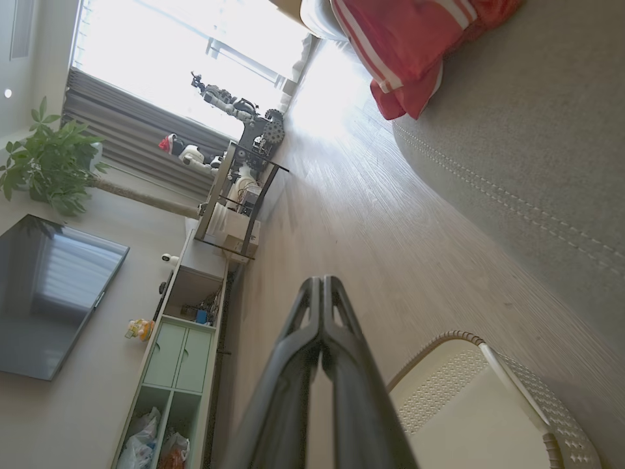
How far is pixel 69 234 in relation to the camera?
2.654 meters

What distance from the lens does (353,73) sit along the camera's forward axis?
5.976ft

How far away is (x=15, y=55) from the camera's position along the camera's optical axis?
10.143ft

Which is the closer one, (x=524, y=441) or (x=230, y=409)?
(x=524, y=441)

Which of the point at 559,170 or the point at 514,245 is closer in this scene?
the point at 559,170

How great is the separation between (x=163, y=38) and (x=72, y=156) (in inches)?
61.79

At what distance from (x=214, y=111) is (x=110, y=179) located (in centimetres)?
137.9

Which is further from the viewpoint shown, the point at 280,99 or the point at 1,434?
the point at 280,99

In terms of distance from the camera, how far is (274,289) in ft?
5.931

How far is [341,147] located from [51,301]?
6.805 feet

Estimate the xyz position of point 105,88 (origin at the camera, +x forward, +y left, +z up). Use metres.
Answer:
(3.564, 2.287, 1.613)

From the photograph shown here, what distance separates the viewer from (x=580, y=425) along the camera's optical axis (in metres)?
0.396

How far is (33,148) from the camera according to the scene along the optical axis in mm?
3064

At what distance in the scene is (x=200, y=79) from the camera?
123.78 inches

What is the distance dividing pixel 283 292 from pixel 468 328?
114.6 centimetres

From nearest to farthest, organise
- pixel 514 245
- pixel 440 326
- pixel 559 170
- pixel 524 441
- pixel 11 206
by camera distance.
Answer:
1. pixel 559 170
2. pixel 514 245
3. pixel 524 441
4. pixel 440 326
5. pixel 11 206

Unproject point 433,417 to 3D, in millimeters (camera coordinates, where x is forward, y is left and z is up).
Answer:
(495, -187, -283)

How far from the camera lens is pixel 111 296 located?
232.6 centimetres

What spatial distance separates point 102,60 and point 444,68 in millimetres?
4423

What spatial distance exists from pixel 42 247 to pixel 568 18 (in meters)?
3.152

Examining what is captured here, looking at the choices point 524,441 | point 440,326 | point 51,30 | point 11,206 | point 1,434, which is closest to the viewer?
point 524,441

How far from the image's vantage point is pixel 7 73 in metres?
3.072

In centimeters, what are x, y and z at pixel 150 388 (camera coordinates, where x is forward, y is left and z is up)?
(156.3, 78.1, -74.2)
